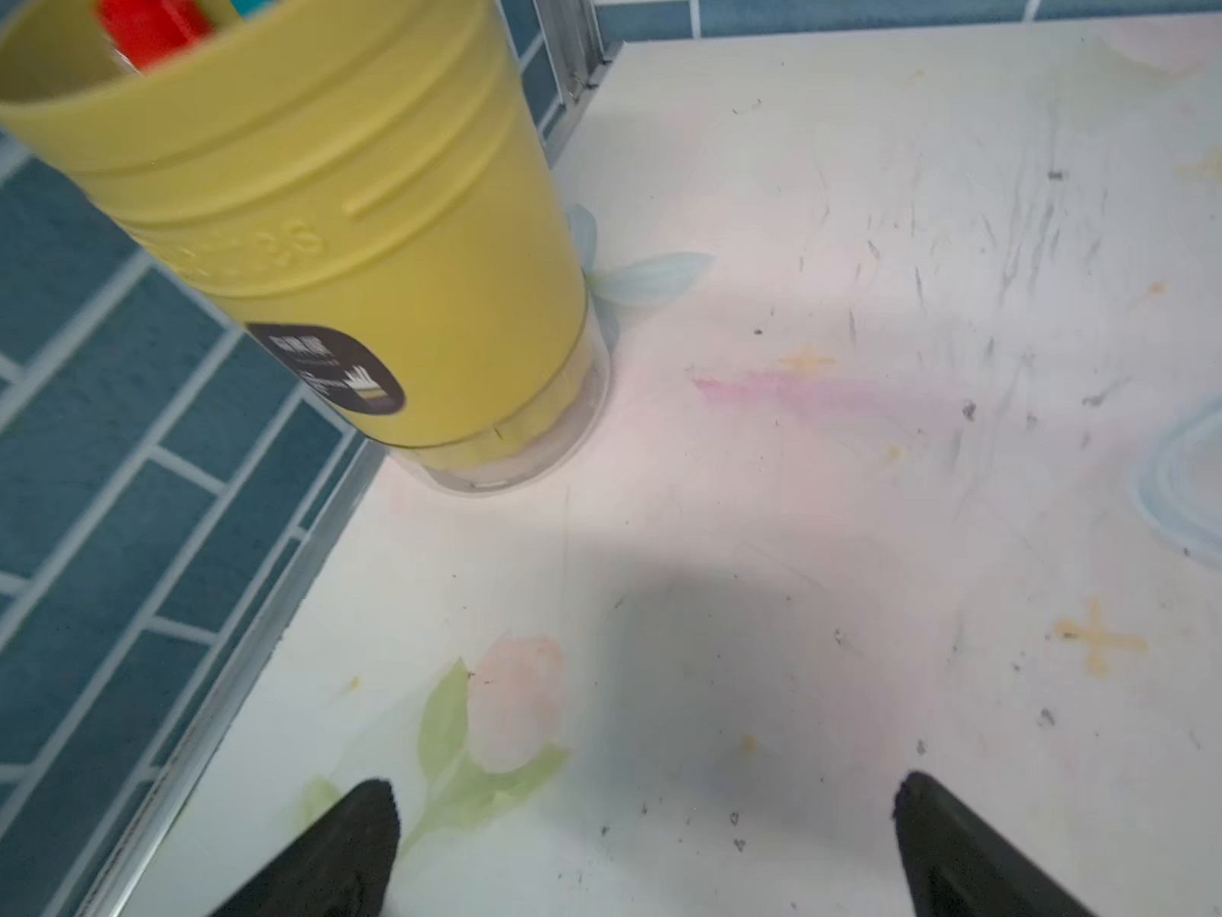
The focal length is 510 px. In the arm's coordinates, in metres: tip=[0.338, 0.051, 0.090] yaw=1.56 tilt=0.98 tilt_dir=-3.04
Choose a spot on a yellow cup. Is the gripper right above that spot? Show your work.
Yellow cup: pixel (322, 222)
Going straight down, the gripper lands at: (690, 777)
Gap right in the image ≈ -0.070 m
Gap up in the image ≈ 0.106 m
Image right, in the arm's axes = (cos(yaw), sin(yaw)) = (cos(1.56), sin(1.56)) = (0.011, 1.000)
Image up, in the arm's axes = (-sin(yaw), cos(yaw)) = (-1.000, 0.011)
Move = gap right × image right + gap up × image up = -0.070 × (0.011, 1.000) + 0.106 × (-1.000, 0.011) = (-0.107, -0.069) m
Goal = tip + move = (0.338, 0.051) + (-0.107, -0.069) = (0.231, -0.018) m
Length of the move = √((-0.107)² + (-0.069)²) = 0.127 m
Lined up (within 0.02 m)? 0.127 ≥ 0.02, so no
